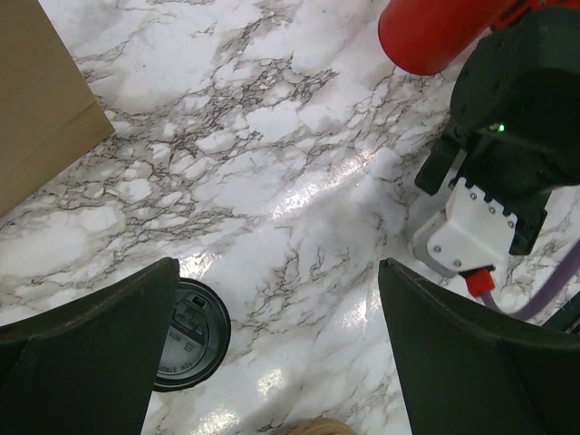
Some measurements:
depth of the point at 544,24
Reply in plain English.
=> Its depth is about 173 mm.
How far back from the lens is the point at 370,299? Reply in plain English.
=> Around 374 mm.
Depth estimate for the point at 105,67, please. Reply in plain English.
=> It's 358 mm away.
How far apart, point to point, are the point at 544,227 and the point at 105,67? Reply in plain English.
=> It comes to 535 mm.
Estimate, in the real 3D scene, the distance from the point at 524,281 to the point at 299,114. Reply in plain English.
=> They're about 328 mm apart.
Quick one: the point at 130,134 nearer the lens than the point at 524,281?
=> Yes.
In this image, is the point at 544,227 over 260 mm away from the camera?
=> Yes.
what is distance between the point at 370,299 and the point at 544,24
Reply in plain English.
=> My estimate is 272 mm.
